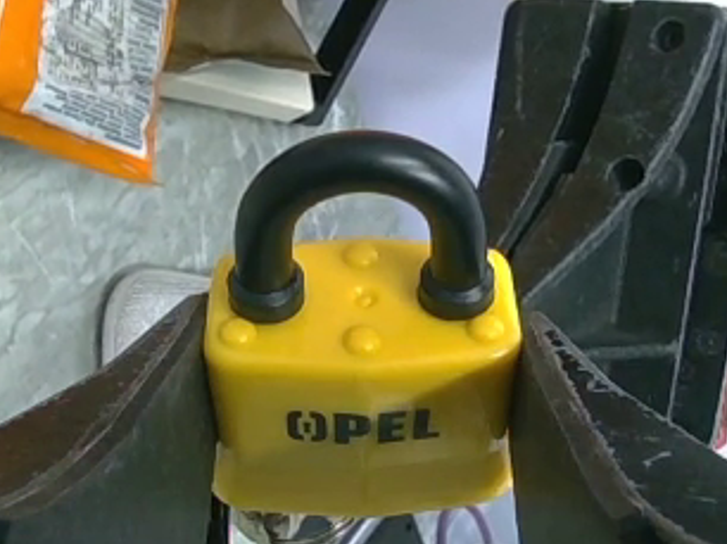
required jaw opening for the yellow padlock - 4.3 cm
